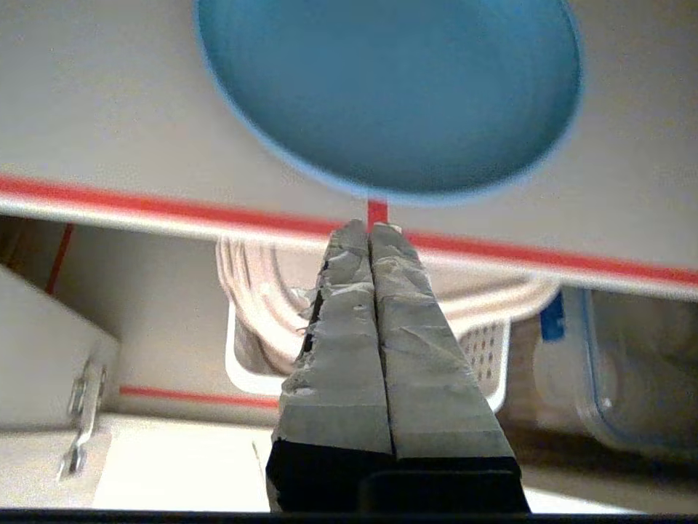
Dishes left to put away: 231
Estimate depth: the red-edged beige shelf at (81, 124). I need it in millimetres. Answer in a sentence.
The picture puts the red-edged beige shelf at (81, 124) at a depth of 212 millimeters.

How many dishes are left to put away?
There are 231 dishes left to put away.

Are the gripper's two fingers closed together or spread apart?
Closed together

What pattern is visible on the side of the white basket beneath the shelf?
Rows of small holes

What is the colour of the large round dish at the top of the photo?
The large round dish is blue.

